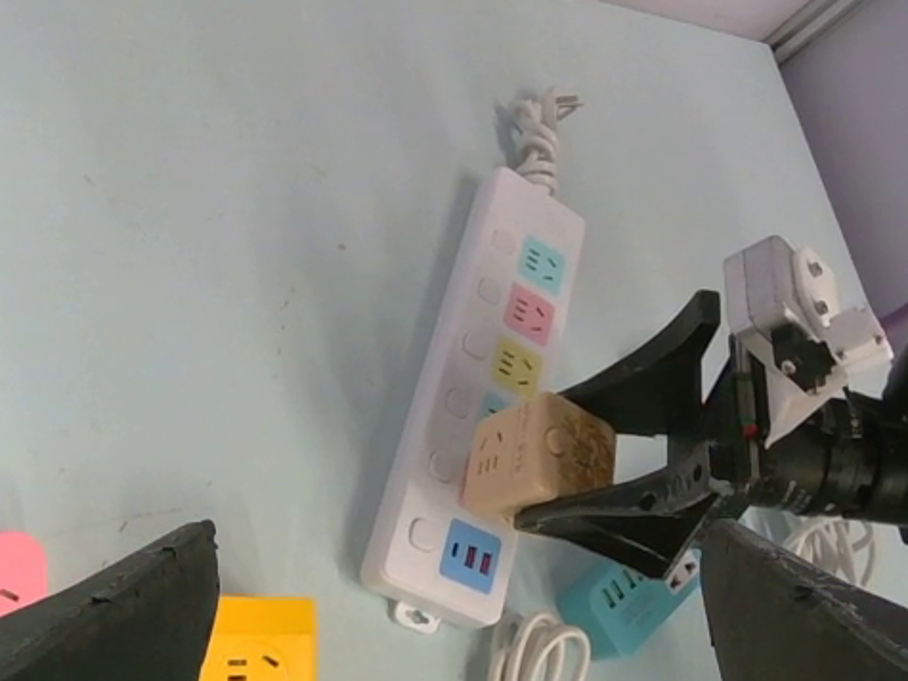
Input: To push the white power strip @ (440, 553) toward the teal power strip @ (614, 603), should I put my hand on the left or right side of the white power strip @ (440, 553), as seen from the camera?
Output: Left
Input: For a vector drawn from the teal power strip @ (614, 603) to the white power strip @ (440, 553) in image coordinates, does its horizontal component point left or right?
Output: Left
